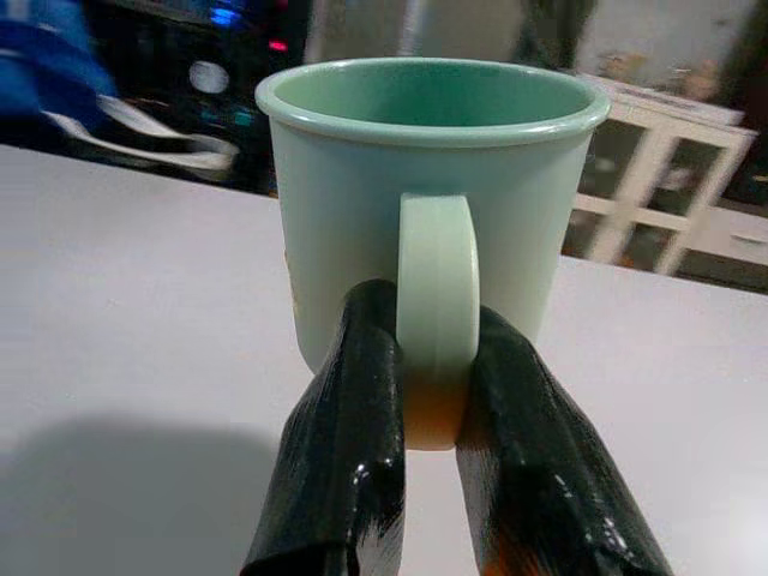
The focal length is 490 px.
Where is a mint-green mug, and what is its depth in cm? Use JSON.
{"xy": [427, 171], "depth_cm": 9.4}
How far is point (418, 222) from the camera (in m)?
0.082
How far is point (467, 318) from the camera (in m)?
0.072
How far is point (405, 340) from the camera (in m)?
0.072
